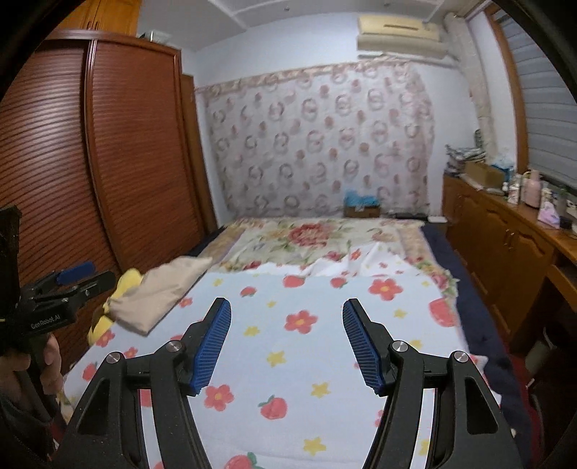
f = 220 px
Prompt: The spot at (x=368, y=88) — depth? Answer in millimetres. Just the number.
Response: 1519

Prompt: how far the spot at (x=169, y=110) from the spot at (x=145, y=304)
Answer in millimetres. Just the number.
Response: 1135

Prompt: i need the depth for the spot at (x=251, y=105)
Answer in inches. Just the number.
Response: 70.3

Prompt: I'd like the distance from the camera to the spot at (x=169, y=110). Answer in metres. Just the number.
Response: 0.972

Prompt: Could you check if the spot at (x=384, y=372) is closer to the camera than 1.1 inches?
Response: Nope

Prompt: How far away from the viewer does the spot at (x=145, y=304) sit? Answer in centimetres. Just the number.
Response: 37.9

